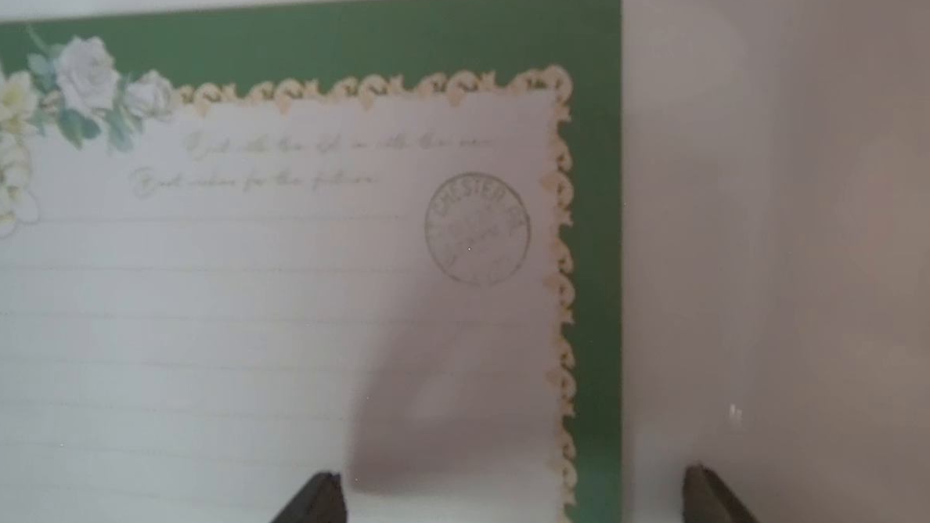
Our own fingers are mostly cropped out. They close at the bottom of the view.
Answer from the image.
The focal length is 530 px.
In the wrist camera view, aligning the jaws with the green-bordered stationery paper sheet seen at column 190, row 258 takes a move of 64 mm to the left and 33 mm up.
